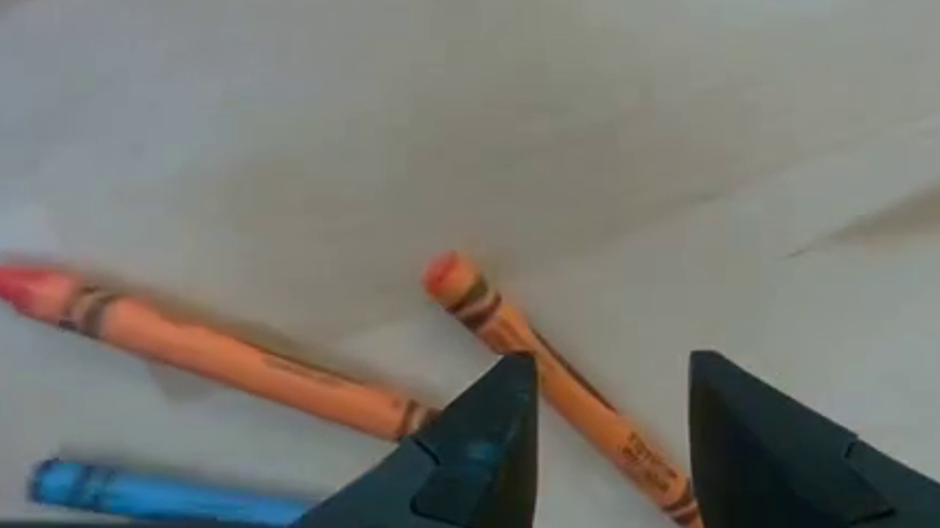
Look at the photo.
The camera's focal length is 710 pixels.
Query: how much to move the arm left or right and up or down so it lines up with the crayon near (470, 299)
Result: left: 1.0 in, up: 0.2 in
Query: In the direction the fingers point, how far is the crayon near (470, 299) ahead of the jaws?
Result: 1.0 in
